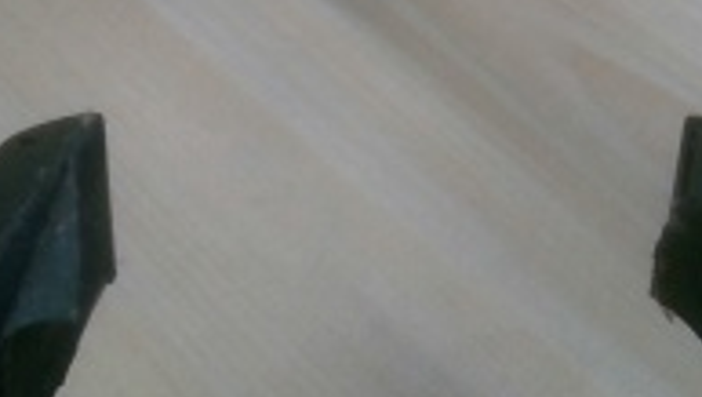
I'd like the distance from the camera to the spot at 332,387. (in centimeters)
15.7

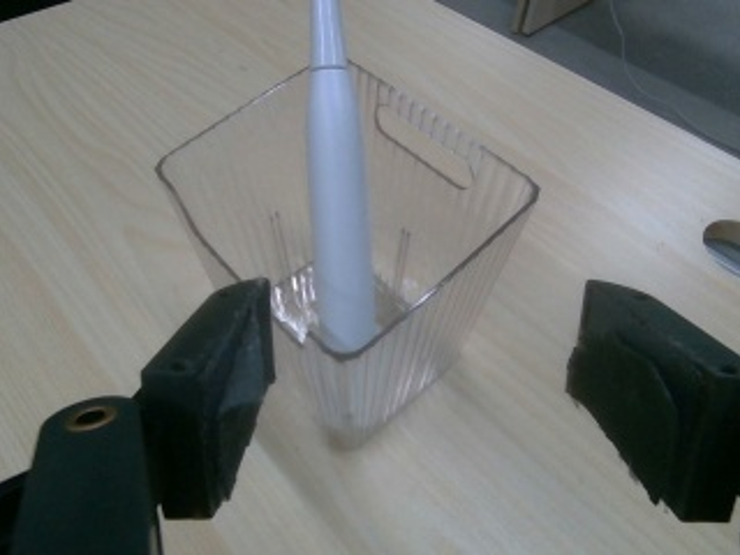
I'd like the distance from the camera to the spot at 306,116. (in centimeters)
20.3

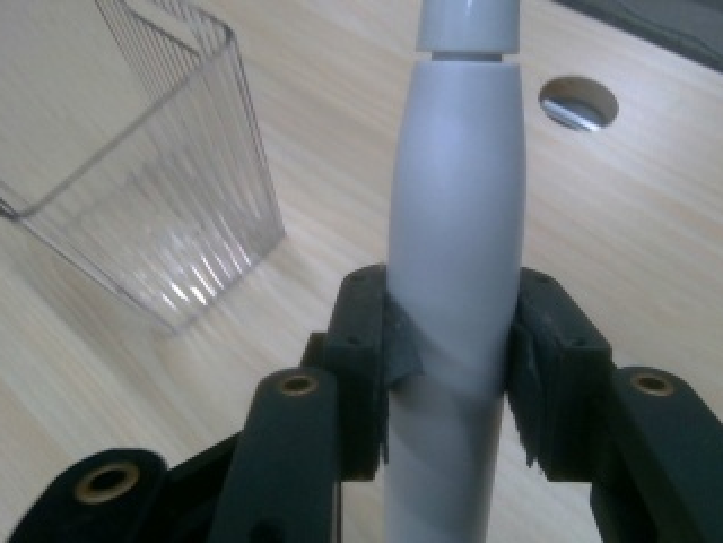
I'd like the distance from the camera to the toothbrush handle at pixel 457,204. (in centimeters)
8.0

